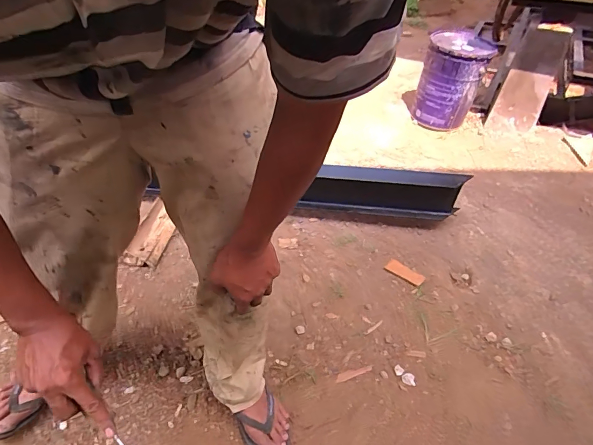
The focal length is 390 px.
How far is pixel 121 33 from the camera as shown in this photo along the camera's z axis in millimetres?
242

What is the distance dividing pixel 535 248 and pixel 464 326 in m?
0.494

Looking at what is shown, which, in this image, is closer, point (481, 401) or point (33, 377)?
point (33, 377)

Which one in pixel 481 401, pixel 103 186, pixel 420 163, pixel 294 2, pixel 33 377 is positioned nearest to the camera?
pixel 294 2

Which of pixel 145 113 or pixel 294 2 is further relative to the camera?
pixel 145 113

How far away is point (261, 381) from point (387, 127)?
1.531 metres

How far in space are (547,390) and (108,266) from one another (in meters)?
1.094

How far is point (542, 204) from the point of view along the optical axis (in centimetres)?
159.8

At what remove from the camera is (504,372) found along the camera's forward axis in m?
1.056

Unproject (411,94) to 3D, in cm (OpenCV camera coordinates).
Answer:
(62.3, -69.9, 218.0)

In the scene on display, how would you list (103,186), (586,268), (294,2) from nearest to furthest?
(294,2), (103,186), (586,268)

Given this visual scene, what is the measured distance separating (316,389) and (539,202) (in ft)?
3.955

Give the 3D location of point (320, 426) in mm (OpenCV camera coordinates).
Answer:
(55, 477, 916)

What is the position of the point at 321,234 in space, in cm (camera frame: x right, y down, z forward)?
(8.7, 4.4, 140.1)

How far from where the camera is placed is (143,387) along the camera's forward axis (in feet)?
3.154

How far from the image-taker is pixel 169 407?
93.1cm

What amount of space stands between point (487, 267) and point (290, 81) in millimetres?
1210

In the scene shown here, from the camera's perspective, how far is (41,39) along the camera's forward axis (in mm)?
230

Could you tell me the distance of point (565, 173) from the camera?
70.45 inches

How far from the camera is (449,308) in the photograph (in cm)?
118.9

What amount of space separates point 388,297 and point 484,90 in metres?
1.602

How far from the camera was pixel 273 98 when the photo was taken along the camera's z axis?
57.5cm

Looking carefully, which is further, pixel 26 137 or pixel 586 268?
pixel 586 268
